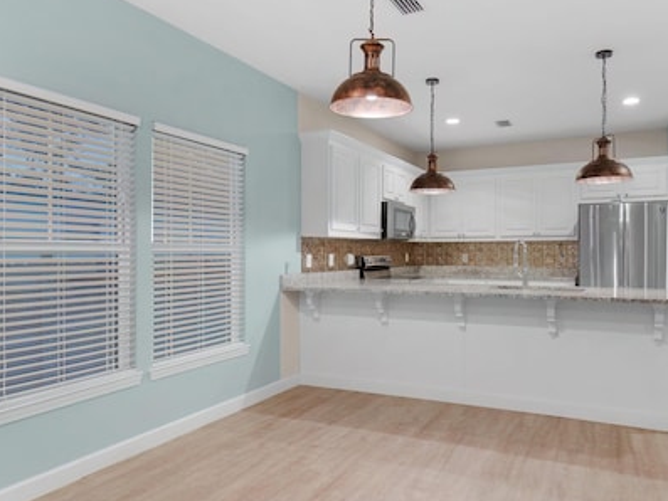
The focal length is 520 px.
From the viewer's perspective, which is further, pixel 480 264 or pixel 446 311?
pixel 480 264

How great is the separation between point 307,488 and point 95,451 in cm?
128

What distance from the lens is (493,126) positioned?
238 inches

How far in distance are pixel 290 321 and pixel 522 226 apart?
334 centimetres

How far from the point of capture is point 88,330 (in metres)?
3.11

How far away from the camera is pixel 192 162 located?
3834mm

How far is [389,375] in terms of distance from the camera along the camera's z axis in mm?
4615

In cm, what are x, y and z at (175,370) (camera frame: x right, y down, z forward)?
(-107, 83, 364)

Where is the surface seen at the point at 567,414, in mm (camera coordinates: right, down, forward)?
(1790, 1252, 3820)

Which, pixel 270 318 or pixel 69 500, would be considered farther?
pixel 270 318

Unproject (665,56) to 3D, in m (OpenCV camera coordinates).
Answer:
(2.57, -1.50, 3.83)

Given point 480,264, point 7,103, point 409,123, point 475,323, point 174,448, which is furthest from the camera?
point 480,264

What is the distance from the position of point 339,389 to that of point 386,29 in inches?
122

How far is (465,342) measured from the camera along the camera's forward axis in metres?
4.26

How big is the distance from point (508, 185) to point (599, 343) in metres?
3.23

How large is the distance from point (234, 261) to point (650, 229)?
4.34 m

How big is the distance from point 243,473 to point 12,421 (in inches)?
47.3

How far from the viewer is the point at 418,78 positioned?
178 inches

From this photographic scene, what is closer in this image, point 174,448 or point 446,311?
point 174,448

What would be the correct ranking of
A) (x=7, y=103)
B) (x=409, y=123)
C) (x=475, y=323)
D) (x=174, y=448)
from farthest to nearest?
(x=409, y=123) > (x=475, y=323) > (x=174, y=448) > (x=7, y=103)

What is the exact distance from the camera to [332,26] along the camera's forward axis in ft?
11.7

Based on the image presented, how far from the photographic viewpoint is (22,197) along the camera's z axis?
2772 millimetres

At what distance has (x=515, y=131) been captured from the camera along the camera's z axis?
6286 mm
